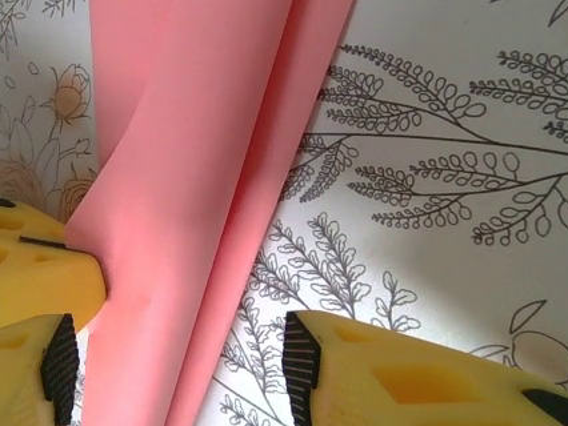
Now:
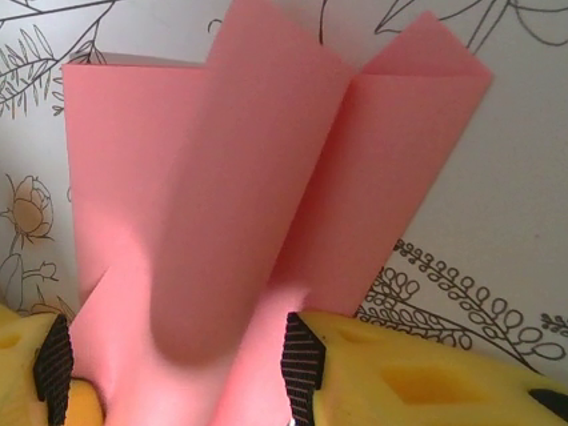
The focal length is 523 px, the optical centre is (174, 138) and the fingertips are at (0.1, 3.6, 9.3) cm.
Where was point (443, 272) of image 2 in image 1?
[400, 66]
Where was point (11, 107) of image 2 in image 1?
[61, 7]
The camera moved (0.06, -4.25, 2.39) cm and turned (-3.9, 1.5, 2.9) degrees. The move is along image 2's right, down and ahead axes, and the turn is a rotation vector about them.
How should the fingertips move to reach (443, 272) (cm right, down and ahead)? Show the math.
Same point in image 1: (400, 66)
Lens distortion: small
Without the rotation = (400, 66) rotated by (3.9, -1.5, -2.9) degrees = (382, 19)
Parallax in y = 19 − 272 = -253 px
Pixels from centre = 19 − 138 = -119 px
Depth = (focal length × move down − pixels from centre × move ahead) / parallax = (523 × (-4.25) − (-119) × 2.39) / (-253) = (-2222.75 − (-284.41)) / (-253) = -1938.34 / (-253) = 7.7 cm
Right of the camera = (x − centre x) × depth / focal length = (443 − 174) × 7.7 / 523 = 4.0 cm
Down from the camera = (y − centre y) × depth / focal length = (272 − 138) × 7.7 / 523 = 2.0 cm
Offset = (right, down, depth) − fingertips = (4.0, 2.0, 7.7) − (0.1, 3.6, 9.3) = (3.9, -1.6, -1.6) cm
Is that point where the fingertips would close? no
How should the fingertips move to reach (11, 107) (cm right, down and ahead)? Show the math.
Same point in image 1: (61, 7)
Lens distortion: small
Without the rotation = (61, 7) rotated by (3.9, -1.5, -2.9) degrees = (37, -26)
Parallax in y = -26 − 107 = -133 px
Pixels from centre = -26 − 138 = -164 px
Depth = (focal length × move down − pixels from centre × move ahead) / parallax = (523 × (-4.25) − (-164) × 2.39) / (-133) = (-2222.75 − (-391.96)) / (-133) = -1830.79 / (-133) = 13.8 cm
Right of the camera = (x − centre x) × depth / focal length = (11 − 174) × 13.8 / 523 = -4.3 cm
Down from the camera = (y − centre y) × depth / focal length = (107 − 138) × 13.8 / 523 = -0.8 cm
Offset = (right, down, depth) − fingertips = (-4.3, -0.8, 13.8) − (0.1, 3.6, 9.3) = (-4.4, -4.4, 4.5) cm
Is that point where the fingertips would close? no
